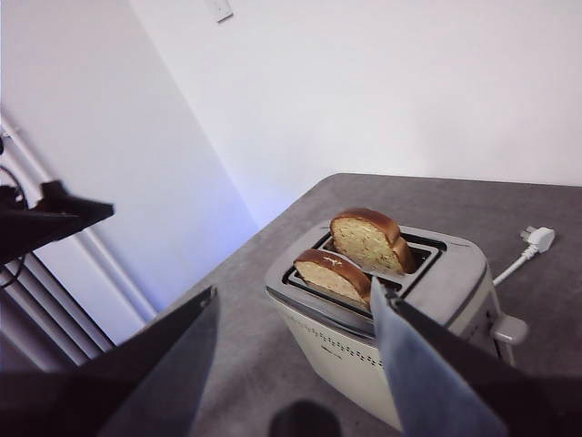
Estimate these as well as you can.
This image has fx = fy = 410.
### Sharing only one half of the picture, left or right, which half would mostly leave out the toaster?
left

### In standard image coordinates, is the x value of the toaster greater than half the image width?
yes

